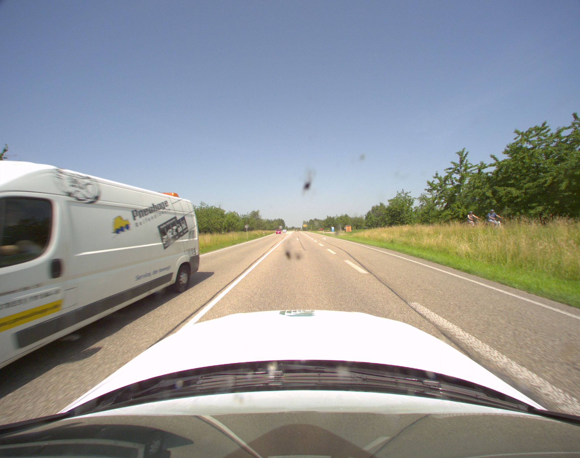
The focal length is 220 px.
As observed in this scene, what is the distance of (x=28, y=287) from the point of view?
247 cm

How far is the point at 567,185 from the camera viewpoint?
15548 millimetres

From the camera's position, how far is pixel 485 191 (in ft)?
58.2

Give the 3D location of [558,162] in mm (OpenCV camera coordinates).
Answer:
(19443, -4757, 15934)

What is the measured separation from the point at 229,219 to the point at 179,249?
49.4 meters

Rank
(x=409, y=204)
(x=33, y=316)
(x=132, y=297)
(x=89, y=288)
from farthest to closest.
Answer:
(x=409, y=204) > (x=132, y=297) > (x=89, y=288) > (x=33, y=316)

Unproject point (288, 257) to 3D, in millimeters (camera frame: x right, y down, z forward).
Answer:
(-276, 1643, 11958)

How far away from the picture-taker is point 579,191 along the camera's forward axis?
48.2 feet

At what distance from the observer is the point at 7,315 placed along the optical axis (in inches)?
86.2

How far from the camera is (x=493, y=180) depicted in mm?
17348

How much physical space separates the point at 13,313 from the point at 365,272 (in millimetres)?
7543

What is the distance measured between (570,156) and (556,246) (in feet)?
46.6

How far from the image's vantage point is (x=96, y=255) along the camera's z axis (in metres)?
2.96

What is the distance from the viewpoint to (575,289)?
454cm

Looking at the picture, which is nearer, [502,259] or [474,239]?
[502,259]

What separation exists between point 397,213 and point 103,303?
43.3 m

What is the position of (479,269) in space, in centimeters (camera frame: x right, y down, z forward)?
(596, 133, 697)

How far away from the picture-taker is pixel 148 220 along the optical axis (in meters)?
4.30

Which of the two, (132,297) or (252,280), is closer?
(132,297)

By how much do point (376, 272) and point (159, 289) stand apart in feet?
20.9

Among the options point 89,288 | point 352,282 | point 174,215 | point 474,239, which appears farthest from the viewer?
point 474,239

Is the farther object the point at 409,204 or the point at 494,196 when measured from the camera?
the point at 409,204

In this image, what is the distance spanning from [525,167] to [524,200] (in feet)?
8.47
